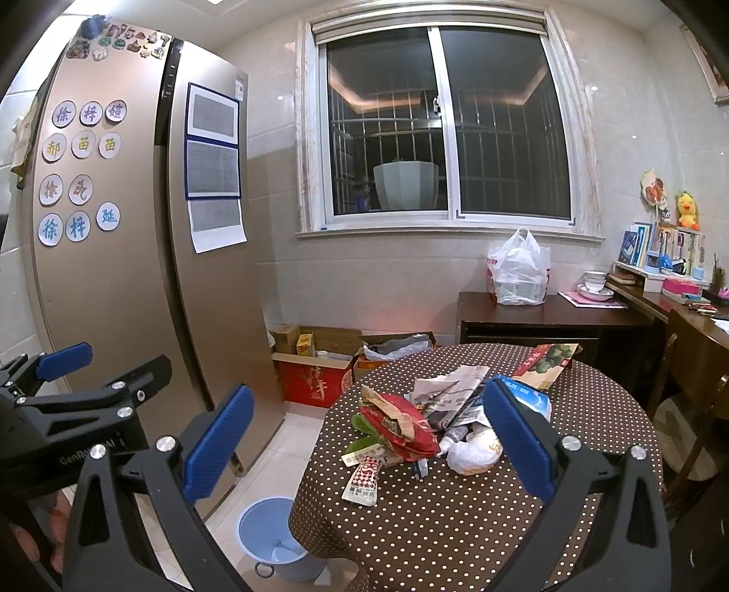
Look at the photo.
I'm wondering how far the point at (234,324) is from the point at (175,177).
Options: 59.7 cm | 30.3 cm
59.7 cm
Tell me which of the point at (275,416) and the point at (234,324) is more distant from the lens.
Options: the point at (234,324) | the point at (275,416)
the point at (275,416)
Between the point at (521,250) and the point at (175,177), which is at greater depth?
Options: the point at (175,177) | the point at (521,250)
the point at (521,250)
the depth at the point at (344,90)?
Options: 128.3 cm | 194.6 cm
128.3 cm
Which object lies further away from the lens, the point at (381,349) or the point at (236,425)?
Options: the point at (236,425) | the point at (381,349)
the point at (381,349)
